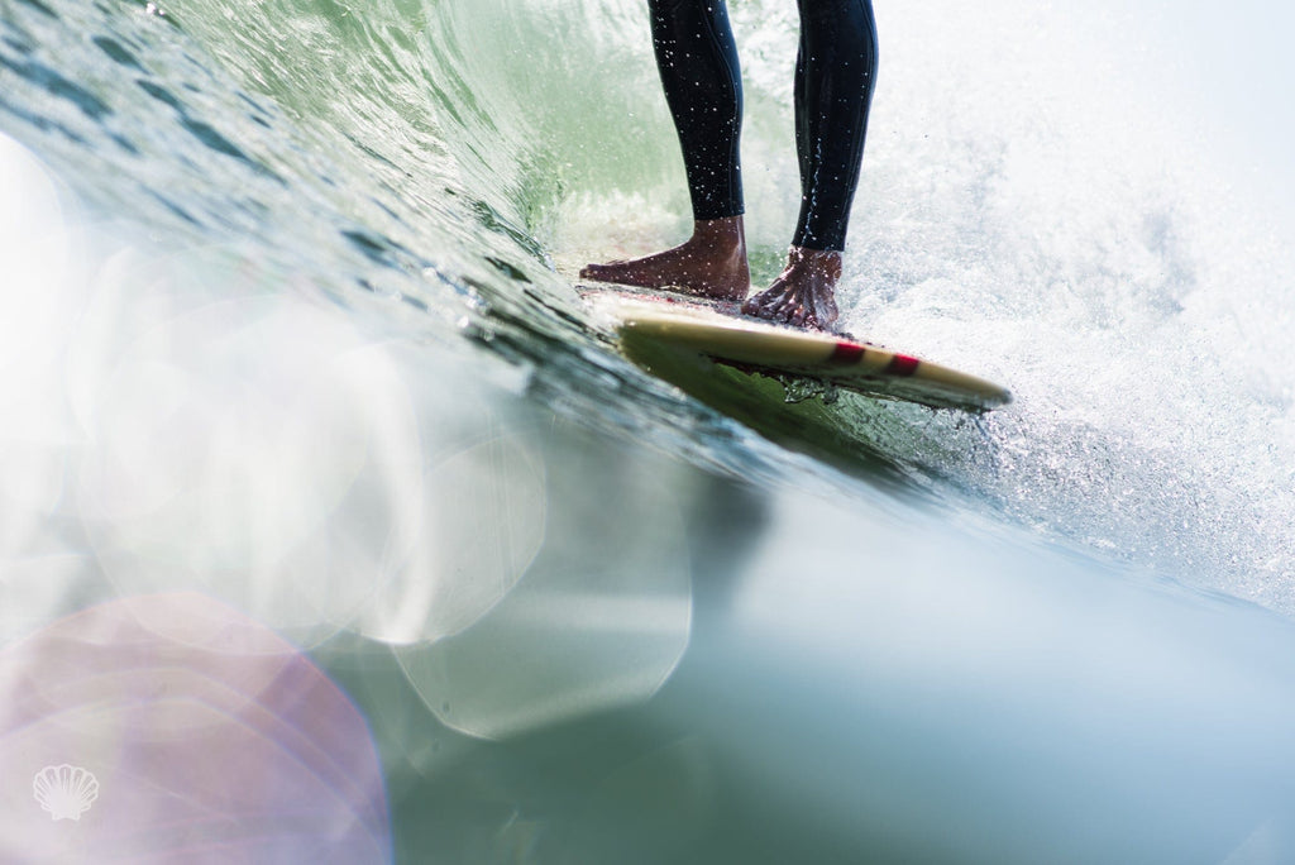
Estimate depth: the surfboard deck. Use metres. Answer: 1.85 m
